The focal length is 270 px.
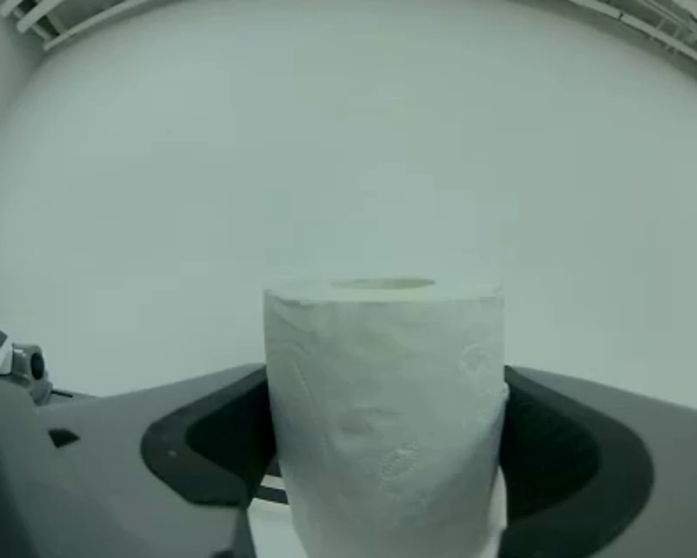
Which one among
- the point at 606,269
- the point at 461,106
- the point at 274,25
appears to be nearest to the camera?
the point at 606,269

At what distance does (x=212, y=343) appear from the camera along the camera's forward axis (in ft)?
1.428

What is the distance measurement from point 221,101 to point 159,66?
41.2cm

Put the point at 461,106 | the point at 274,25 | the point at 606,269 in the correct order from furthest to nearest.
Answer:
the point at 274,25 → the point at 461,106 → the point at 606,269

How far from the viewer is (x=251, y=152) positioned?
1.645 feet

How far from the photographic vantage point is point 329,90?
0.520 m

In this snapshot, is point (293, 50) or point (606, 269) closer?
point (606, 269)

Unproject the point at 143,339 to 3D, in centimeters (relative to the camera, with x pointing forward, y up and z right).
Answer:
(45.0, -12.3, -38.4)

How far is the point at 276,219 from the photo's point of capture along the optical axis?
1.522ft

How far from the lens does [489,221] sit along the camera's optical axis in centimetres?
42.5

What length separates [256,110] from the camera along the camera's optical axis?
20.74 inches

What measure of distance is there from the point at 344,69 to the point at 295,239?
17.74 inches

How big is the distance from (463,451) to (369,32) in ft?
2.923

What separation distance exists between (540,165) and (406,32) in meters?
0.541

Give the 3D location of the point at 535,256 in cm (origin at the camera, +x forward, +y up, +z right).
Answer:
(40.4, 3.2, 33.0)

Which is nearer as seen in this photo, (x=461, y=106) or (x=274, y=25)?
(x=461, y=106)

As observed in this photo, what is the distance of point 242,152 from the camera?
50.3cm

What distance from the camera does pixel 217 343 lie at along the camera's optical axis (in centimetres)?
43.4

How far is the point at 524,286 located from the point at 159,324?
0.651m

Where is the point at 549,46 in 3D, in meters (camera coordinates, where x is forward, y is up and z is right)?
(0.512, 0.731, 0.631)

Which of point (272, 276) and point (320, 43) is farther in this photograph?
point (320, 43)

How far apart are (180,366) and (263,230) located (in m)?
0.280

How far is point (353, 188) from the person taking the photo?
462 millimetres
